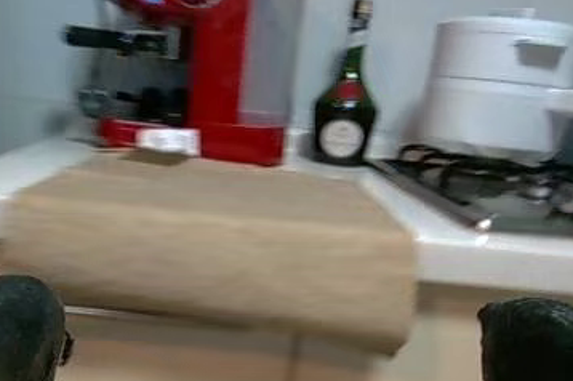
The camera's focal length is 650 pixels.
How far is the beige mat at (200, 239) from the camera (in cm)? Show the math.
Actual size ≈ 32.2 cm
Edges: (5, 208), (416, 274)
Size in pixels = √((416 − 5)² + (274 − 208)²) = 416 px
Distance from the camera = focal length × actual size ÷ size in pixels = 650 × 32.2 ÷ 416 = 50.3 cm
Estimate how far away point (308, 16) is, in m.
0.999
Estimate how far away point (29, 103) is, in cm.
101.7
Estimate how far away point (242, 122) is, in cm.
84.0
